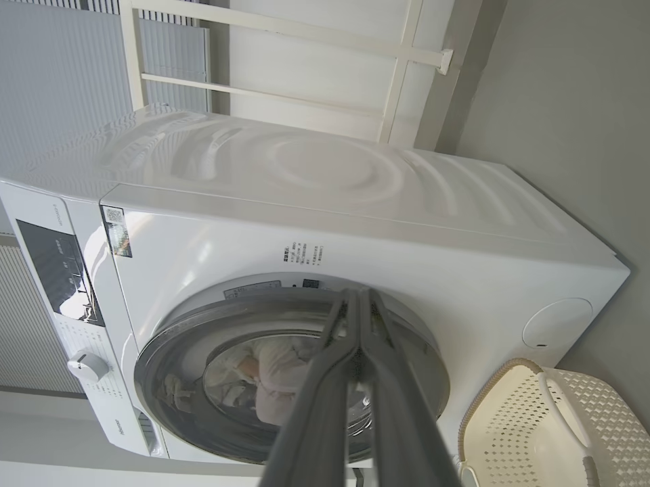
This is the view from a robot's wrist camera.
**Question:** Which is more close to camera, the surface at column 198, row 102 or the surface at column 492, row 421?
A: the surface at column 492, row 421 B: the surface at column 198, row 102
**Answer:** A

**Question:** Which is more close to camera, the surface at column 40, row 120 or the surface at column 450, row 285?
A: the surface at column 450, row 285 B: the surface at column 40, row 120
**Answer:** A

**Question:** Which is more close to camera, the surface at column 522, row 374 or the surface at column 238, row 433?
A: the surface at column 238, row 433 B: the surface at column 522, row 374
**Answer:** B

**Question:** Could you check if the surface at column 128, row 323 is closer to the camera than 7.8 inches?
A: No B: Yes
**Answer:** A

